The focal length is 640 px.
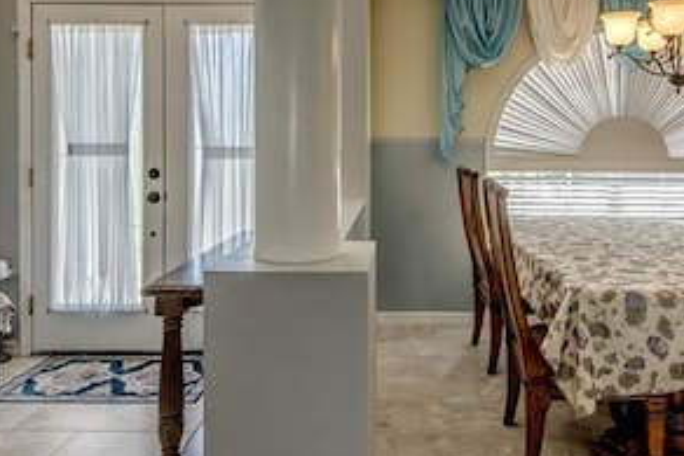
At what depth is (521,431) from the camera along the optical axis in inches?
111

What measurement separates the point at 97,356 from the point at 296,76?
9.20ft

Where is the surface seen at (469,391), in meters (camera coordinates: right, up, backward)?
(0.64, -0.79, -3.26)

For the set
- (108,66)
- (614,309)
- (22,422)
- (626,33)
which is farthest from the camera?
(108,66)

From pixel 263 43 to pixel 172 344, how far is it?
1149 mm

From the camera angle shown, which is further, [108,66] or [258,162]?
[108,66]

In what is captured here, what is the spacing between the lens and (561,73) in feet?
13.8

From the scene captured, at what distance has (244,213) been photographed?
381 centimetres

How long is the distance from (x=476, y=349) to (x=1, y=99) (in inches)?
124

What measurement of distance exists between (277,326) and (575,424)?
5.80 feet

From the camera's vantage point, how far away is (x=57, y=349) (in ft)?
13.0

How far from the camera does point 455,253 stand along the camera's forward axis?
4.43 m

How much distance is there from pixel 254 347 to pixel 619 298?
119cm

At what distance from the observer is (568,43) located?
4.06 m

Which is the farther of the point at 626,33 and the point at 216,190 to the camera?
the point at 216,190

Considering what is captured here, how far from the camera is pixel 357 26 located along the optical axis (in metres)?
3.64

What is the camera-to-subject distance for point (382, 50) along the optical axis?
4.31 metres

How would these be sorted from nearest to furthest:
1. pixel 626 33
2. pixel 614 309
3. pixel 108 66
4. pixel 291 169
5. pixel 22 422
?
pixel 291 169, pixel 614 309, pixel 626 33, pixel 22 422, pixel 108 66

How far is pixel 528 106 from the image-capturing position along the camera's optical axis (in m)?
4.28

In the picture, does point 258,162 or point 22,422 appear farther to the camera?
point 22,422

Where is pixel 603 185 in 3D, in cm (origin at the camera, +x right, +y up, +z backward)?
(180, 30, -429)

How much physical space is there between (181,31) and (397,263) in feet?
6.76

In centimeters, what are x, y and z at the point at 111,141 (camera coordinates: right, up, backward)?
(-132, 52, -378)
